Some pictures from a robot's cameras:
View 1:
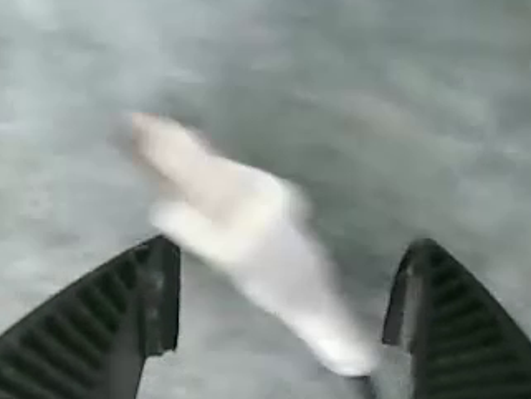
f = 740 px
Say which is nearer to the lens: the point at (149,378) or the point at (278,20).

The point at (278,20).

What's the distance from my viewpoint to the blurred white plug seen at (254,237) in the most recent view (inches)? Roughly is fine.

5 inches.

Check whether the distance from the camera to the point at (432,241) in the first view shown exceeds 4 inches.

Yes.

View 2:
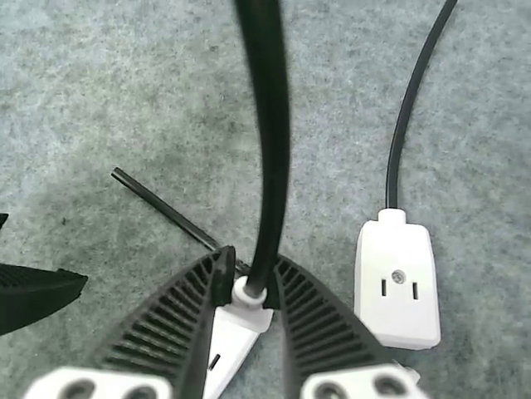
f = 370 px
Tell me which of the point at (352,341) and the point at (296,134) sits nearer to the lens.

The point at (352,341).

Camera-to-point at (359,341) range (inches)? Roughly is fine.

3 inches.

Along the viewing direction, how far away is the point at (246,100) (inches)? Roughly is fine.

8 inches.

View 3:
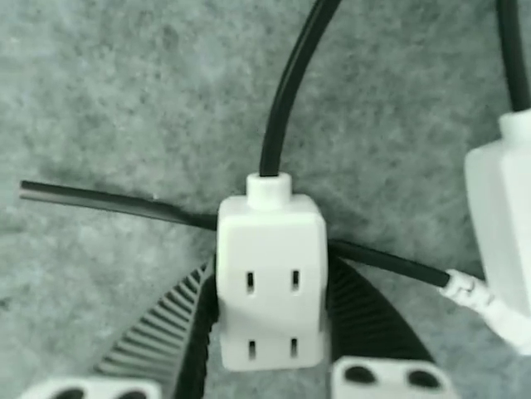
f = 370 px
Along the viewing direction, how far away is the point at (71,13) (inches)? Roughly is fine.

4 inches.

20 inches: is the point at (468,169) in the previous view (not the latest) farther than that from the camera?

No.

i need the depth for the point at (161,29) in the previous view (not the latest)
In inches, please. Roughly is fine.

9 inches.

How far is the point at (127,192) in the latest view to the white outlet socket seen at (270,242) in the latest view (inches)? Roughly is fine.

2 inches.

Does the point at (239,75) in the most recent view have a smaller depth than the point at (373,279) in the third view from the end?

Yes.

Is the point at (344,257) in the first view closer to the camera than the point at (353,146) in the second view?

Yes.

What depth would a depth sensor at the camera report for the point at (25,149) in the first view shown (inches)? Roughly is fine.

5 inches.

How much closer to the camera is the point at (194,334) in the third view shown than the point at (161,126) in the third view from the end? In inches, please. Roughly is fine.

1 inch.

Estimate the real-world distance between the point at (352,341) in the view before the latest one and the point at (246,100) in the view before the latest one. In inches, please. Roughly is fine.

6 inches.

